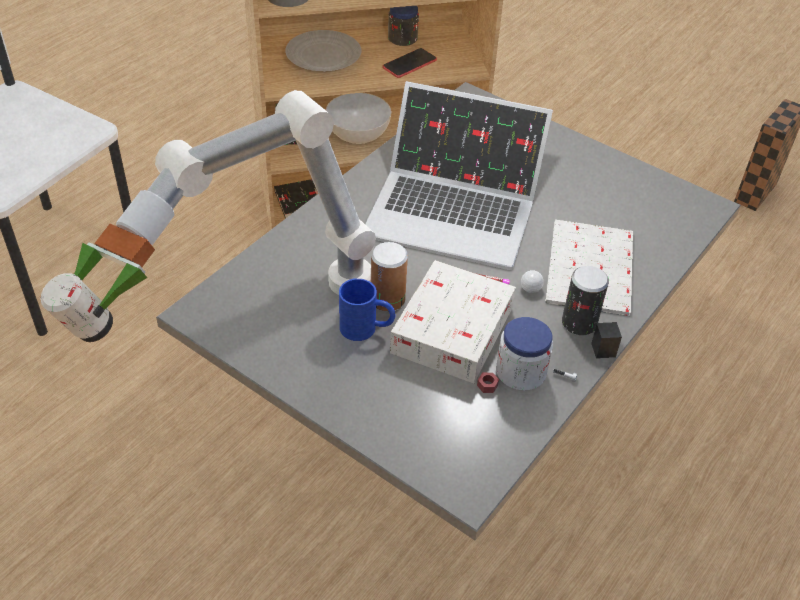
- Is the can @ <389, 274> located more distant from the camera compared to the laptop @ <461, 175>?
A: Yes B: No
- B: No
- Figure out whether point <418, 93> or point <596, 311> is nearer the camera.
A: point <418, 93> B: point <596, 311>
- B: point <596, 311>
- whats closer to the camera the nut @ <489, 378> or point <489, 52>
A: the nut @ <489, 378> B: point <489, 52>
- A: the nut @ <489, 378>
